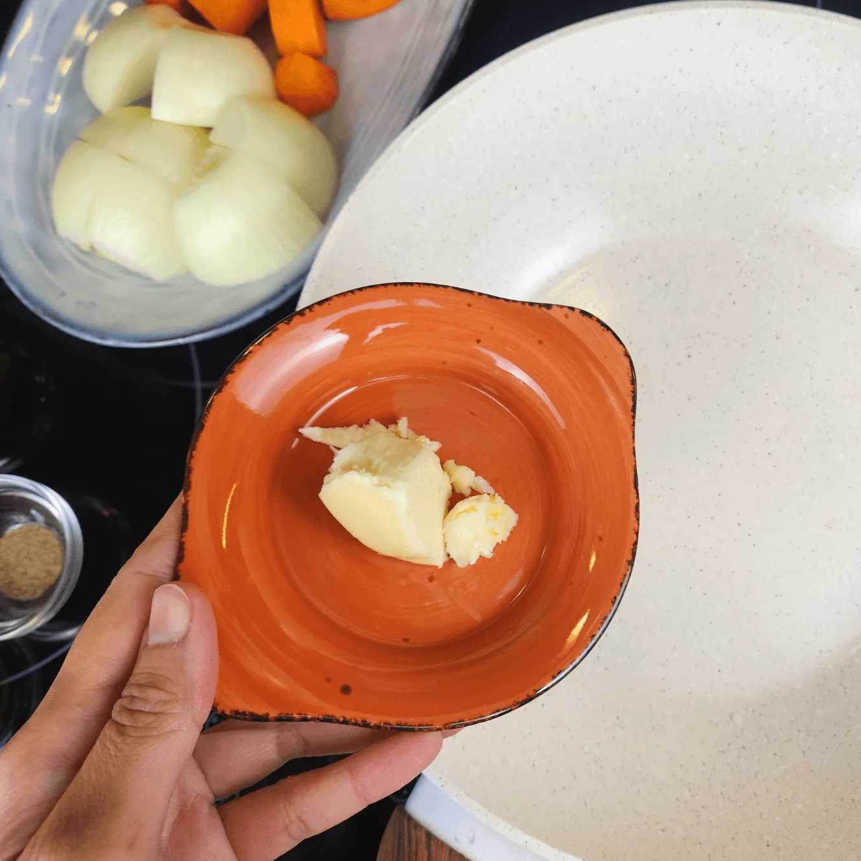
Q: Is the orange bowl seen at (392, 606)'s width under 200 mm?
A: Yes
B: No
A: A: Yes
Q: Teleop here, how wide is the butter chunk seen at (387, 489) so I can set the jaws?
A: 35 mm
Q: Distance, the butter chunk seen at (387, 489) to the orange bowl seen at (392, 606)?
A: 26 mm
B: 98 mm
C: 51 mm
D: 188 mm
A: C: 51 mm
